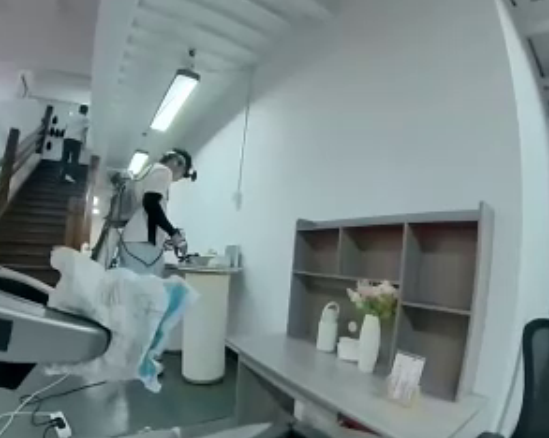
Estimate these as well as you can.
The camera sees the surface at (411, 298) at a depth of 0.89m.
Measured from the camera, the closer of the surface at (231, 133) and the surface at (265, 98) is the surface at (265, 98).
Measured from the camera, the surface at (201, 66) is 2.73m away.
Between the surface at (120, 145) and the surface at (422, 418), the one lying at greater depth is the surface at (120, 145).
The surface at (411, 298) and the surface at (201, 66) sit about 2.83m from each other.
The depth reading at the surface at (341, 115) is 1.48m.
